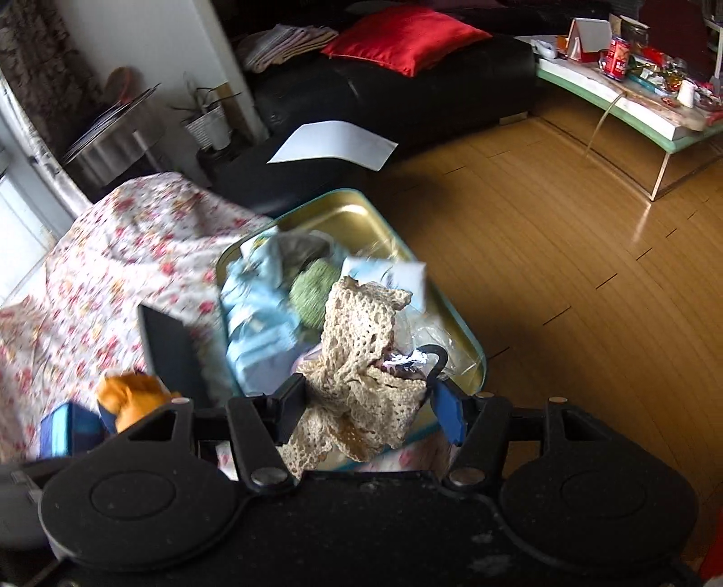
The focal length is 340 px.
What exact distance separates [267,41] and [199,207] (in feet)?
2.81

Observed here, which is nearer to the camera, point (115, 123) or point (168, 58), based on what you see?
point (115, 123)

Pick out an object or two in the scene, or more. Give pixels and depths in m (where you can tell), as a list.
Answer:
- red pillow (402, 36): 0.791 m
- black sofa (406, 90): 0.836 m
- floor (542, 253): 0.750 m
- tan lace cloth (361, 361)

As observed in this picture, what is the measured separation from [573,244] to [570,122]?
0.71 metres

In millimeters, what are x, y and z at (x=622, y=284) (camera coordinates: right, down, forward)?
(612, -32, 649)

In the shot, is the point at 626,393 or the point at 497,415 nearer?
the point at 497,415

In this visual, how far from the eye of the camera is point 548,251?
0.75 meters

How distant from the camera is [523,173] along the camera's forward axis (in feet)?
3.03

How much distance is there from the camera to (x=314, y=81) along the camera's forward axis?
0.83 metres

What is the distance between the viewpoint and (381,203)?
954 mm

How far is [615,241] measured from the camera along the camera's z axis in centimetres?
71.9

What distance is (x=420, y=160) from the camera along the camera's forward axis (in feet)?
3.43

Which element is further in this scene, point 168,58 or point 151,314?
point 168,58

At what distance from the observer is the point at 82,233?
1.705 feet

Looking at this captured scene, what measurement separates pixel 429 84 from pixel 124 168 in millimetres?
904

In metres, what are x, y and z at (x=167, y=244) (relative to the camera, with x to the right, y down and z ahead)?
(-0.308, -0.083, 0.445)

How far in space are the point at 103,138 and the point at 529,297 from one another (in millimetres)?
1138

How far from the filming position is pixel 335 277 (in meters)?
0.30
